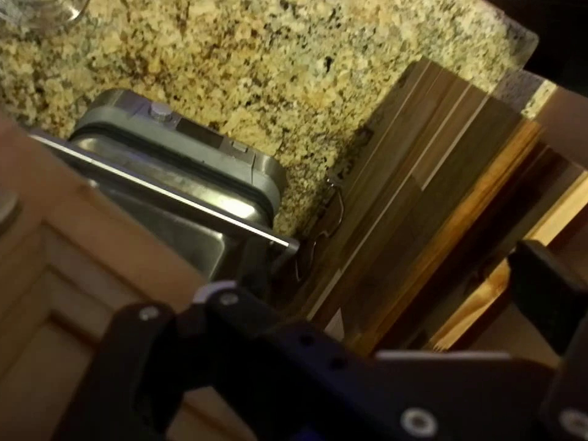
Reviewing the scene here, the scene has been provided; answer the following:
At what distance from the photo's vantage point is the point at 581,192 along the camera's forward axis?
37.3 centimetres

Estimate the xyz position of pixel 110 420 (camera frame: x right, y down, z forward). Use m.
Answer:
(-0.032, 0.034, 0.078)

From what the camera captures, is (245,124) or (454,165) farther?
(245,124)

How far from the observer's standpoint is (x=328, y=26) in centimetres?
61.4

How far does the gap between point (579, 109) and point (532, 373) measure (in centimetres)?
52.2

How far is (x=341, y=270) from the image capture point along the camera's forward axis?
1.843 ft

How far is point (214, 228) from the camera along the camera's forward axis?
0.57 m

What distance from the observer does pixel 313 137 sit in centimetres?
69.0

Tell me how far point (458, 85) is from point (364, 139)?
0.756ft

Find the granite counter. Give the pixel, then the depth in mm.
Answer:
(177, 49), 629 mm

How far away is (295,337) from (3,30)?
2.329 ft

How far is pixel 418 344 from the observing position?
18.21 inches

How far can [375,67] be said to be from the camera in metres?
0.64

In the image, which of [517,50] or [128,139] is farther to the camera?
[517,50]

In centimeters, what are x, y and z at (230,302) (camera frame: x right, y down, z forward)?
(-1.6, 2.1, 11.4)

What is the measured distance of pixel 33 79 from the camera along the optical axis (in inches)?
25.52

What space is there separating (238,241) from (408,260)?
25.8 centimetres

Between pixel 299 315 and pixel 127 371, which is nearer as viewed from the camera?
pixel 127 371
